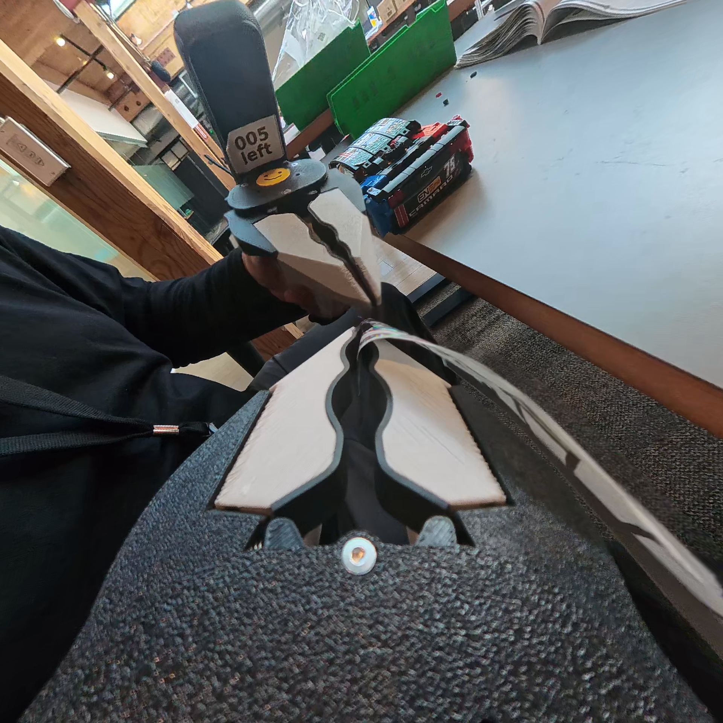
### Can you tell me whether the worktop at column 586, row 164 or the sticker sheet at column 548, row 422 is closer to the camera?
Looks like the sticker sheet.

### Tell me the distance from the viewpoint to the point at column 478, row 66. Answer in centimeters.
It's about 54 cm away.

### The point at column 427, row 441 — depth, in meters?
Roughly 0.08 m.

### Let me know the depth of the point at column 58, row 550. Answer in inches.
Looks like 6 in.

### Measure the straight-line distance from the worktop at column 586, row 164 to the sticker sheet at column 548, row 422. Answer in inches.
It's about 10 in.

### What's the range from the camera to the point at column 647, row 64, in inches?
It's roughly 10 in from the lens.

